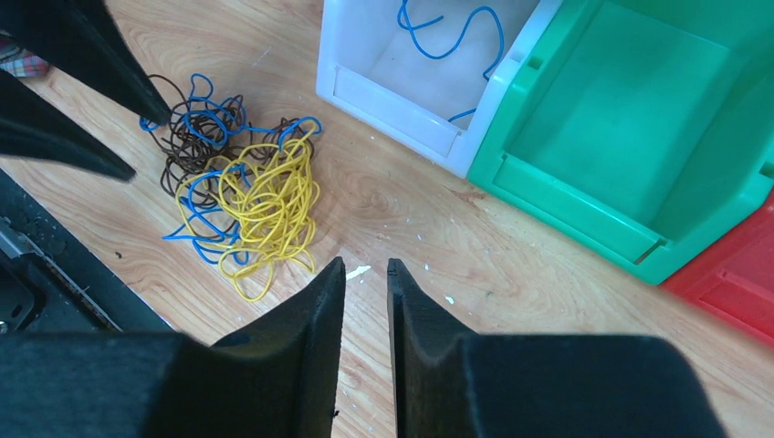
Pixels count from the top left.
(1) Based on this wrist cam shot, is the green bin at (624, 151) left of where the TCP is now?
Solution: No.
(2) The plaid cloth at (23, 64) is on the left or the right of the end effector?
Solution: Left.
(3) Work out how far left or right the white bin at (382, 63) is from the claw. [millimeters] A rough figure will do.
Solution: Right 5 mm.
